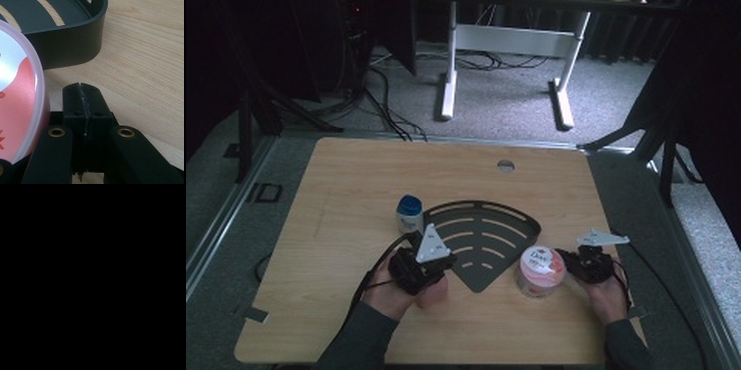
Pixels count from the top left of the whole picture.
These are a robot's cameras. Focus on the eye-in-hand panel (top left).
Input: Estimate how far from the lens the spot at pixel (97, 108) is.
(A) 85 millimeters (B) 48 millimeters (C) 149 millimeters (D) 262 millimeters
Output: A
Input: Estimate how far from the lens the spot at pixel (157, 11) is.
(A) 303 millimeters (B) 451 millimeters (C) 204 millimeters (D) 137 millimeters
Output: C
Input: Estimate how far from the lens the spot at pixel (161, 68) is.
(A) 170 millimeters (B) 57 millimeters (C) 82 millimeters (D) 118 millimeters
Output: A
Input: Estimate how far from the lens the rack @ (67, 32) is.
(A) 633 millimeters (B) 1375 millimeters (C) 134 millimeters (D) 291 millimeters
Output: C
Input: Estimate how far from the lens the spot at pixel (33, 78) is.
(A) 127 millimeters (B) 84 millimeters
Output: B
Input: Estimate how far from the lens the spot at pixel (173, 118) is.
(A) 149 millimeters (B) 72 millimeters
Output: A
